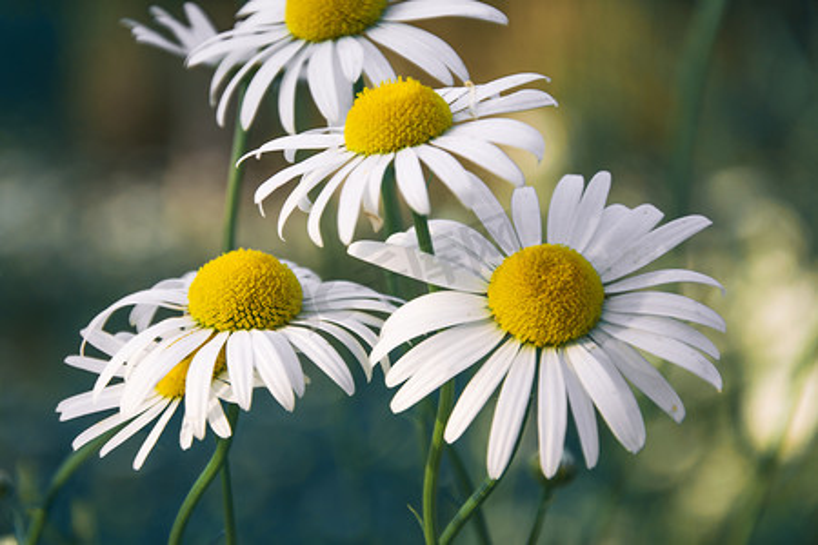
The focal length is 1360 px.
[request] the camera and the daisy flower seen at (549, 318) less than 20 inches apart? (Y/N)
[reply] Y
[request] What is the distance between the white daisy petal seen at (417, 266) and the daisy flower seen at (549, 318), measured point to point?
[reply] 0.8 inches
[request] Depth estimate for the white daisy petal seen at (417, 266), please.
[reply] 8.0 inches
[request] What is the distance between the camera and the yellow disc floret seen at (546, 295)?
[reply] 7.8 inches
[request] Point (506, 317) is how far from the camera?
[reply] 7.9 inches
